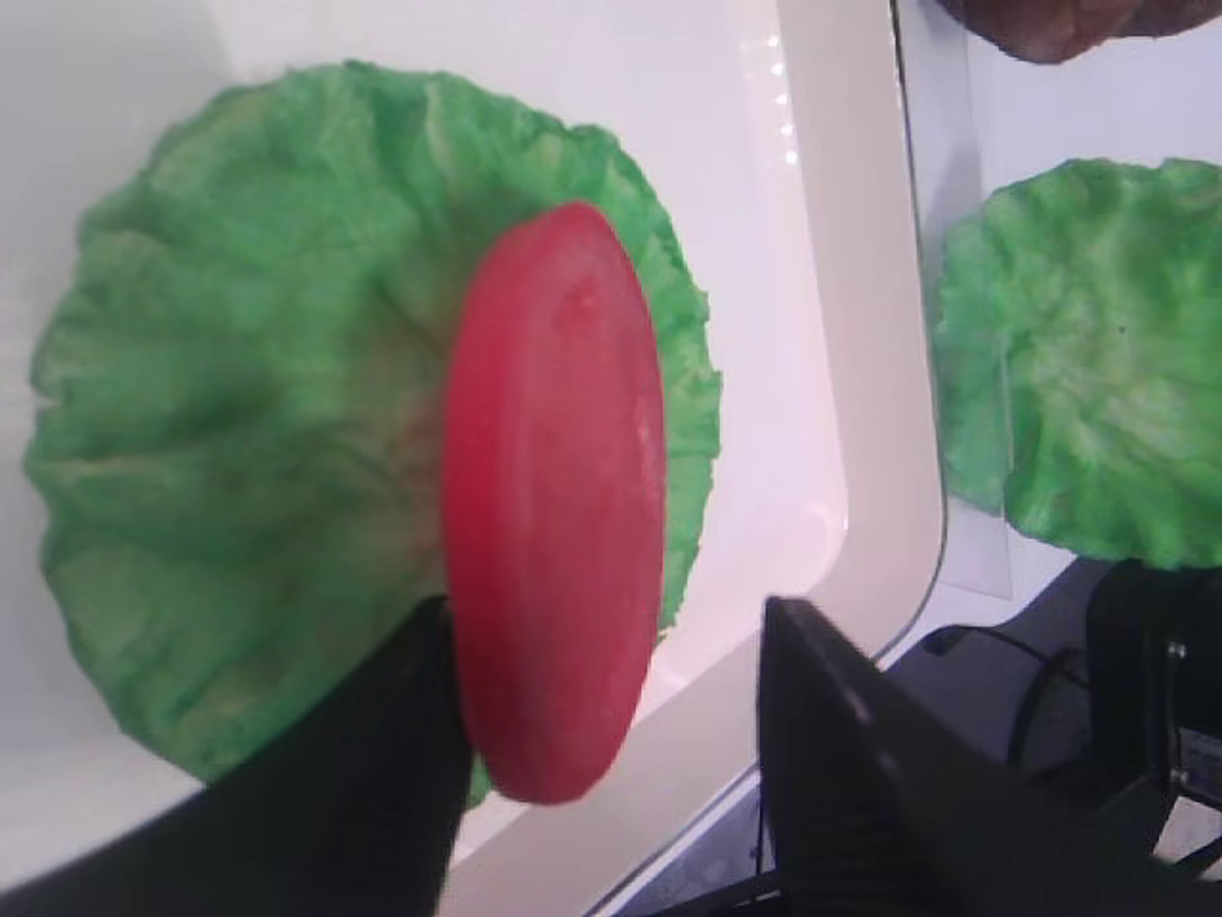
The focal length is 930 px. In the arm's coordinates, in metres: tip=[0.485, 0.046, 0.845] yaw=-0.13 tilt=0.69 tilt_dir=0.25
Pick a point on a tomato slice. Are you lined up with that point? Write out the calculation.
Tomato slice: at (554, 469)
Where the gripper would land if lowered straight down: (589, 617)
Error right in the image ≈ -0.006 m
Error up in the image ≈ 0.020 m
Image right, in the arm's axes = (cos(yaw), sin(yaw)) = (cos(-0.13), sin(-0.13)) = (0.992, -0.130)
Image up, in the arm's axes = (-sin(yaw), cos(yaw)) = (0.130, 0.992)
Move = error right × image right + error up × image up = -0.006 × (0.992, -0.130) + 0.020 × (0.130, 0.992) = (-0.003, 0.021) m
Goal = tip + move = (0.485, 0.046) + (-0.003, 0.021) = (0.482, 0.067) m
Length of the move = √((-0.003)² + 0.021²) = 0.021 m
Lined up (within 0.02 m)? 0.021 ≥ 0.02, so no
